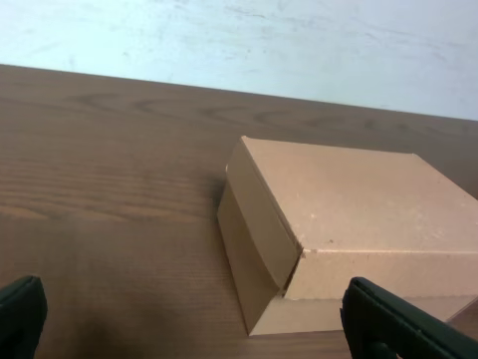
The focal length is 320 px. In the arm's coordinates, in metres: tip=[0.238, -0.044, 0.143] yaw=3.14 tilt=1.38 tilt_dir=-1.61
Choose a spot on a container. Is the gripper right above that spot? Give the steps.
Container: at (359, 229)
Where the gripper would land: below the image
Error right in the image: about 0.120 m
Error up in the image: about 0.090 m
Image right, in the arm's axes = (cos(yaw), sin(yaw)) = (cos(3.14), sin(3.14)) = (-1.000, 0.002)
Image up, in the arm's axes = (-sin(yaw), cos(yaw)) = (-0.002, -1.000)
Move = error right * image right + error up * image up = 0.120 * (-1.000, 0.002) + 0.090 * (-0.002, -1.000) = (-0.120, -0.090) m
Goal = tip + move = (0.238, -0.044) + (-0.120, -0.090) = (0.118, -0.134) m
Distance to move = sqrt((-0.120)^2 + (-0.090)^2) = 0.150 m
Lined up (within 0.02 m)? 0.150 >= 0.02, so no
